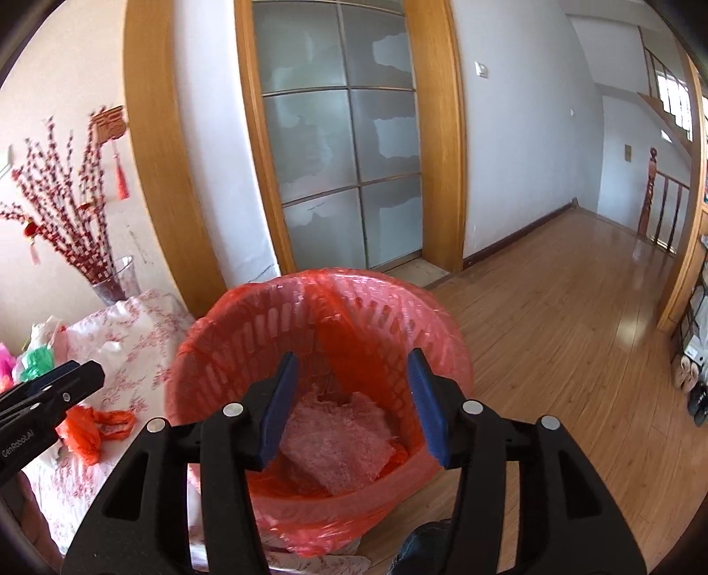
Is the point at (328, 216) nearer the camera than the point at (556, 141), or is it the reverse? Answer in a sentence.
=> Comparing how far the point at (328, 216) and the point at (556, 141) are from the camera, the nearer is the point at (328, 216).
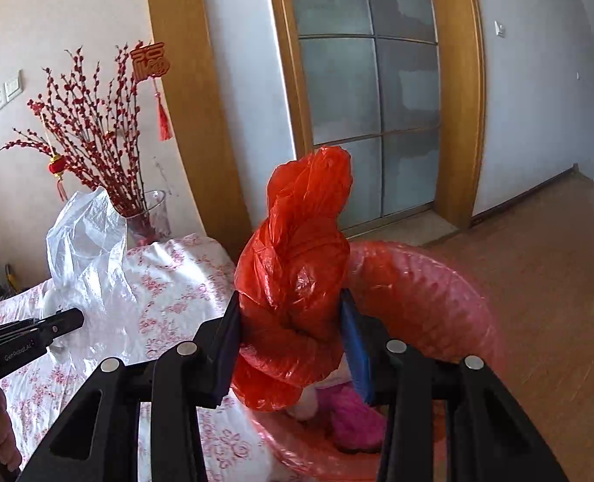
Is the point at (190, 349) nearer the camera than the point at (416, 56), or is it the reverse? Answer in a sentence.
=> Comparing how far the point at (190, 349) and the point at (416, 56) are from the camera, the nearer is the point at (190, 349).
